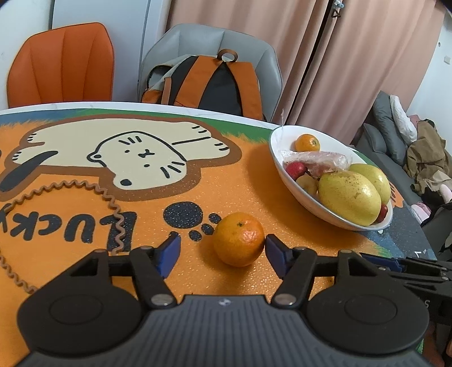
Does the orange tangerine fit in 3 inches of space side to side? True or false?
true
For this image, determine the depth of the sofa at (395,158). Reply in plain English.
55.9 inches, roughly.
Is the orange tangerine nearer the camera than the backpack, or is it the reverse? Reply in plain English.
The closer one is the orange tangerine.
